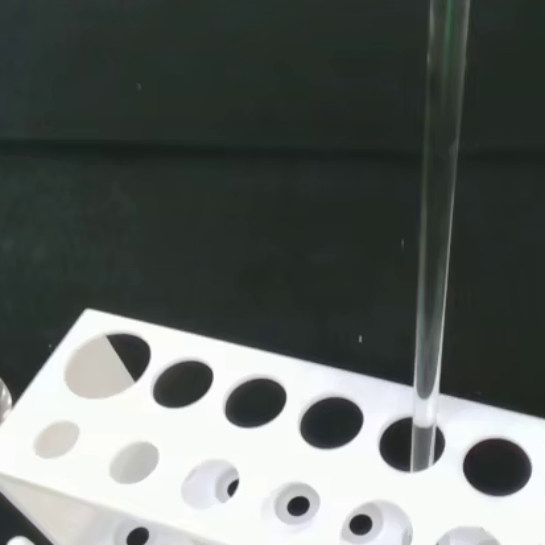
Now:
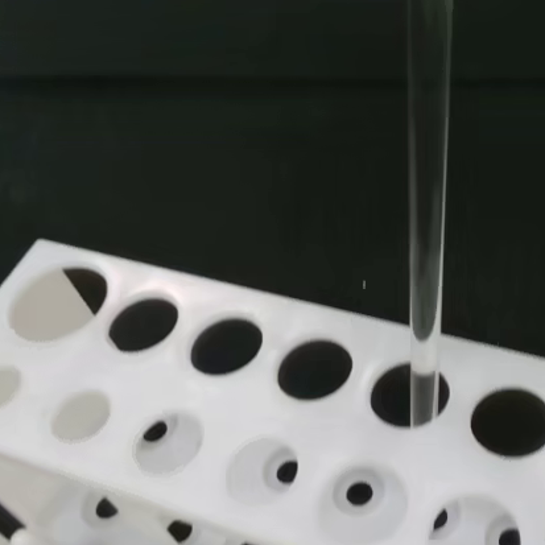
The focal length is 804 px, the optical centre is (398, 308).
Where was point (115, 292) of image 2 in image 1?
[157, 355]
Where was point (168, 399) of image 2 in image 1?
[207, 447]
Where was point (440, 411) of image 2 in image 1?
[436, 457]
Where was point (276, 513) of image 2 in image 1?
[304, 543]
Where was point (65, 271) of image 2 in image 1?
[108, 336]
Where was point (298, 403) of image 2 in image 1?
[319, 450]
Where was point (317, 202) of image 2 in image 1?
[315, 265]
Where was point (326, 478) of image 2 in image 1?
[344, 513]
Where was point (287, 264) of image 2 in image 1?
[289, 321]
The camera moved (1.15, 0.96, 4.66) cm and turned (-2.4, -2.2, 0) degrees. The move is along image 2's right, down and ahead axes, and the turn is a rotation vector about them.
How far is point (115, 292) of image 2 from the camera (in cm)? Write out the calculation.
Same point in image 1: (157, 355)
Lens distortion: small
Without the rotation = (157, 355) rotated by (2.4, 2.2, 0) degrees = (191, 321)
Disparity in x = 191 - 115 = 76 px
Pixels from centre = 191 - 398 = -207 px
Depth = (focal length × move right - pixels from centre × move ahead) / disparity = (804 × 1.15 - (-207) × 4.66) / 76 = (924.6 - (-964.62)) / 76 = 1889.22 / 76 = 24.9 cm
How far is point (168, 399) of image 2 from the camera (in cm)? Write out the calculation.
Same point in image 1: (207, 447)
Lens distortion: small
Without the rotation = (207, 447) rotated by (2.4, 2.2, 0) degrees = (240, 412)
Disparity in x = 240 - 168 = 72 px
Pixels from centre = 240 - 398 = -158 px
Depth = (focal length × move right - pixels from centre × move ahead) / disparity = (804 × 1.15 - (-158) × 4.66) / 72 = (924.6 - (-736.28)) / 72 = 1660.88 / 72 = 23.1 cm
